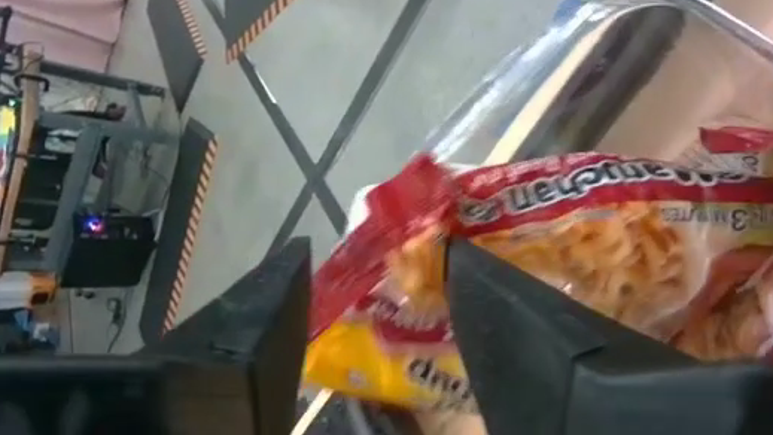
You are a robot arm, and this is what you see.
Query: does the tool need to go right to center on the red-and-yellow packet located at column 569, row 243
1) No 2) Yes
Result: 2
